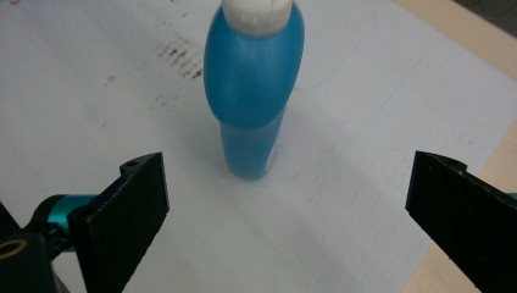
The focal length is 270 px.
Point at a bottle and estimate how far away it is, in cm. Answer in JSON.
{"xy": [254, 50], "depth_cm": 12.4}
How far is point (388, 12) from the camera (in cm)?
36.0
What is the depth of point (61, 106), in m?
0.303
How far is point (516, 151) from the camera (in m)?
0.301
